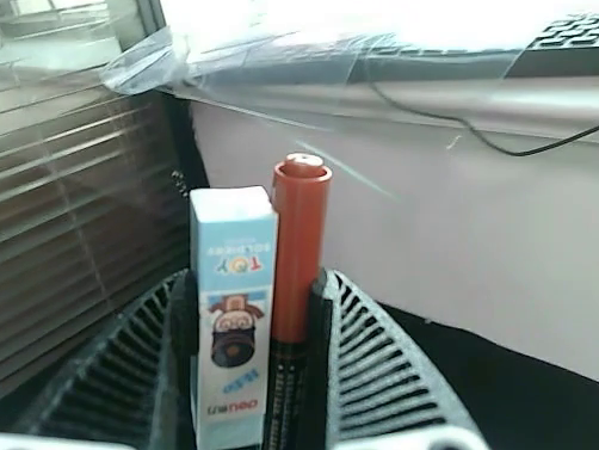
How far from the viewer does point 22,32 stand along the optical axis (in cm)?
56.0

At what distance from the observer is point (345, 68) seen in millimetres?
481

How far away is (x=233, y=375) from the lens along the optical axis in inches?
5.41

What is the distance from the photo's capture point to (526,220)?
1.533 feet

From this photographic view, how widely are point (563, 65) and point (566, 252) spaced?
15.8cm

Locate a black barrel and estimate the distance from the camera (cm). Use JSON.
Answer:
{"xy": [285, 407], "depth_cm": 14.3}

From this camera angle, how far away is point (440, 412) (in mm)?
88

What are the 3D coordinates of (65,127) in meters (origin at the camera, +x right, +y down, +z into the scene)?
(-0.274, -0.114, 0.618)

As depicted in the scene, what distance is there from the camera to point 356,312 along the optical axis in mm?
116

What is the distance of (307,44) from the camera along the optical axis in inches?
20.47

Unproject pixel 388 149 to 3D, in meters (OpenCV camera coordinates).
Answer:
(0.084, -0.071, 0.511)

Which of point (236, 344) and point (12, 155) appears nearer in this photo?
point (236, 344)

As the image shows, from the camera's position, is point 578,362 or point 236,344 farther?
point 578,362

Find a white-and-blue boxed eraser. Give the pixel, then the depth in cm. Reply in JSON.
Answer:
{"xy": [230, 324], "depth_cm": 13.1}

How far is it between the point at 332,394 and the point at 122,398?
36 mm

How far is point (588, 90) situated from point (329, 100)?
0.710 feet

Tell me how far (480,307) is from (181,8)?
19.32 inches

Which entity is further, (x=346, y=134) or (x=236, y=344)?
(x=346, y=134)

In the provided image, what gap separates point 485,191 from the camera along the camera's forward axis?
0.474 metres
